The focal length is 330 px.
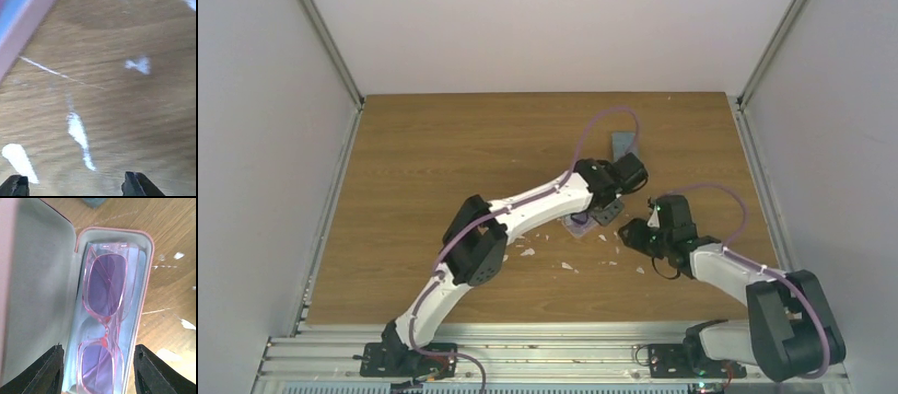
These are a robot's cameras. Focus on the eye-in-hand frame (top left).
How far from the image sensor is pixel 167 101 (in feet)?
0.37

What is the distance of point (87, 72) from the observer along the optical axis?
0.415 feet

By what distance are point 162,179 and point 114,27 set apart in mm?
55

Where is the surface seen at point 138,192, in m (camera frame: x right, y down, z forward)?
(0.010, 0.023, 0.084)

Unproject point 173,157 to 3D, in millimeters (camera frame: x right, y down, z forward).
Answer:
(25, 19, 112)

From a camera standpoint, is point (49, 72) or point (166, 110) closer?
point (166, 110)

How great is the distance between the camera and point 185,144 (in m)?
0.11

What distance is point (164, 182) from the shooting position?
11.4 centimetres

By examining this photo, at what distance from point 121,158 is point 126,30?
0.149 ft

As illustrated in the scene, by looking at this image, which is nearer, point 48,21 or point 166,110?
point 166,110

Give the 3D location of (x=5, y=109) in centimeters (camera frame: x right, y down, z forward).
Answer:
(-4.2, 0.5, 14.8)

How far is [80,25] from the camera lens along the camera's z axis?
0.13 meters

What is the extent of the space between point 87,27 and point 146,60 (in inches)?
1.06

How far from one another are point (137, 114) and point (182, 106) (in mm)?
16

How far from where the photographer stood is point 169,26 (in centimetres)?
11.0

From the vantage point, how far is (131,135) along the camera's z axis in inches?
4.68

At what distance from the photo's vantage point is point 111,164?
0.12 m

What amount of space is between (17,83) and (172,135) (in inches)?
2.78

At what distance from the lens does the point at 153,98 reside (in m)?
0.11
